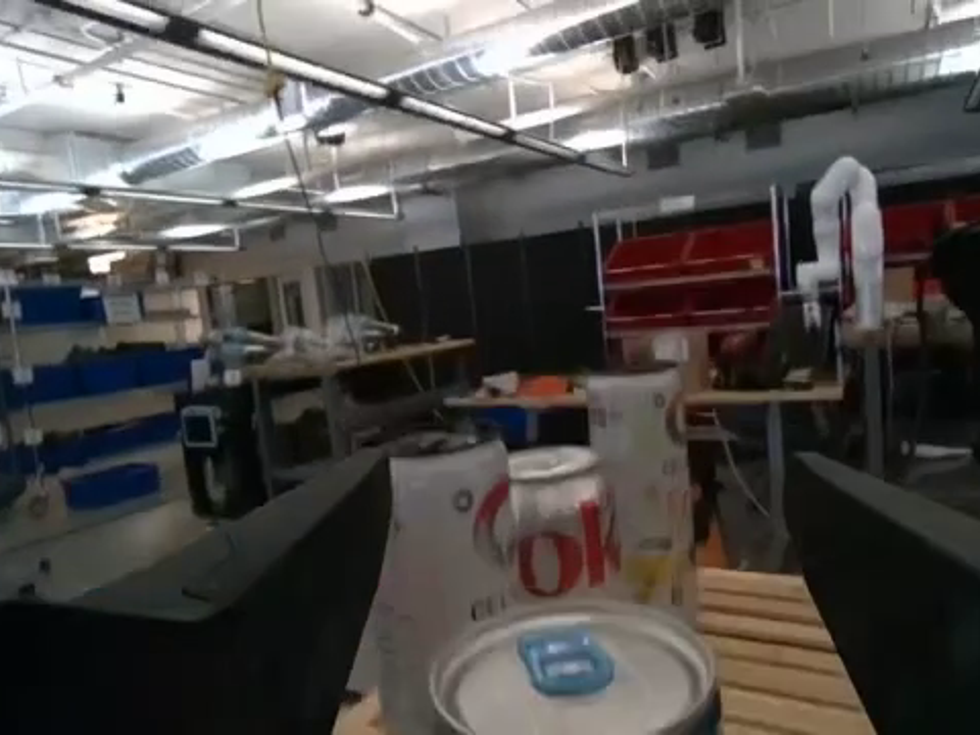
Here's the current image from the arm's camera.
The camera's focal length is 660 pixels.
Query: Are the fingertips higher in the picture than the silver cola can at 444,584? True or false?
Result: True
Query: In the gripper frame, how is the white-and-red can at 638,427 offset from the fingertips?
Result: 1.6 inches to the right; 3.9 inches down; 9.4 inches forward
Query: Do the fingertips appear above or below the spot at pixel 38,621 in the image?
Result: Above
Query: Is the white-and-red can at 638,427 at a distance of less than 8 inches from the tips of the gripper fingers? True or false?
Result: False
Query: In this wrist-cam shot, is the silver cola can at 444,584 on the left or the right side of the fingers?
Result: Left
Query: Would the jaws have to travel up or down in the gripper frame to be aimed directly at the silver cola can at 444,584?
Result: Down
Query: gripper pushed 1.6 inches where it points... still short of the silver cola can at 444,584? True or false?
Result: True
